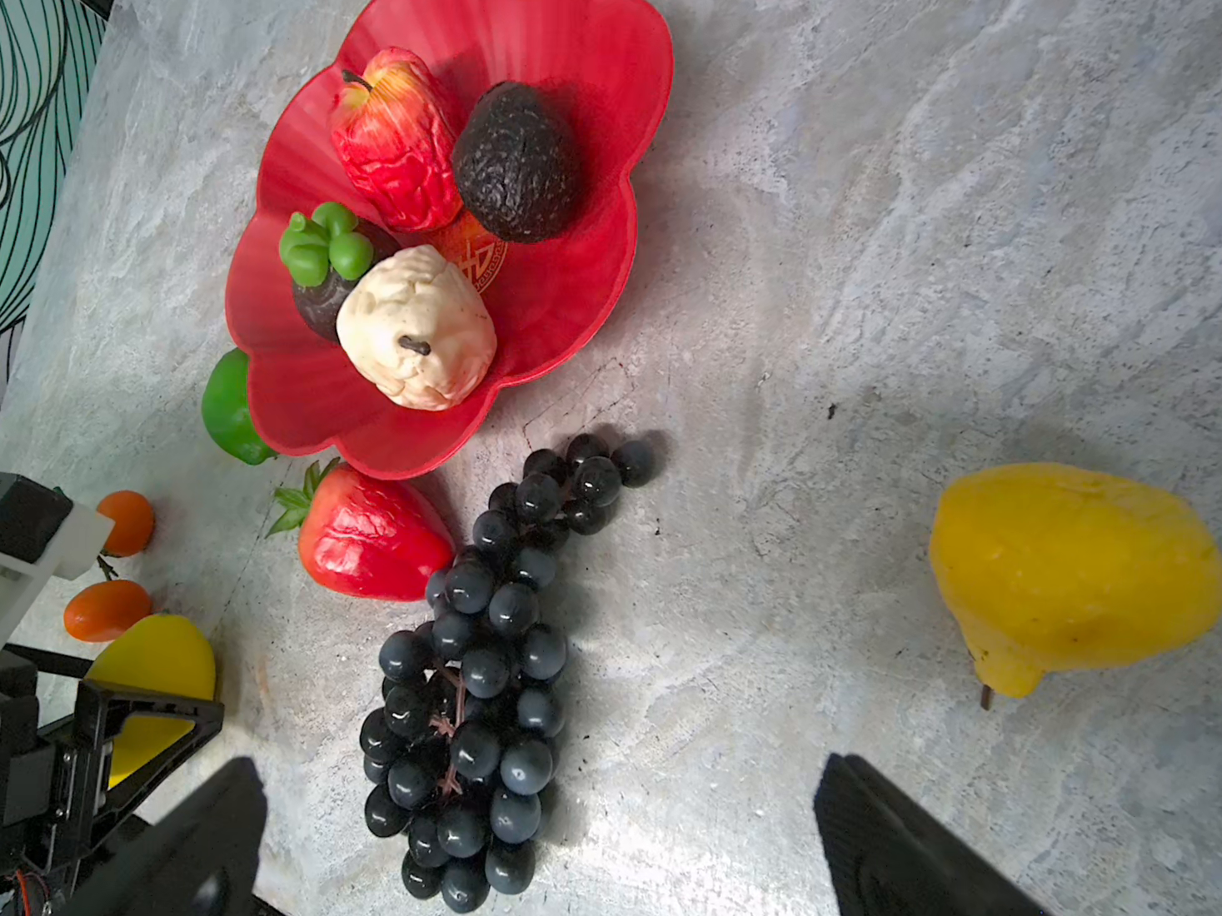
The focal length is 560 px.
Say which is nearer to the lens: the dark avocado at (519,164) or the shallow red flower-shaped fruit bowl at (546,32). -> the dark avocado
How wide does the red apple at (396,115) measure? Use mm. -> 61 millimetres
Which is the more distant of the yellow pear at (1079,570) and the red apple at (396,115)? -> the red apple
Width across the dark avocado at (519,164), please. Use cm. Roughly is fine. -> 6 centimetres
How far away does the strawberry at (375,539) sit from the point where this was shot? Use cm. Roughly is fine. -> 25 centimetres
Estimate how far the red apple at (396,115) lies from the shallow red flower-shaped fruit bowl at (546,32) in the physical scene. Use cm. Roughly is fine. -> 8 centimetres
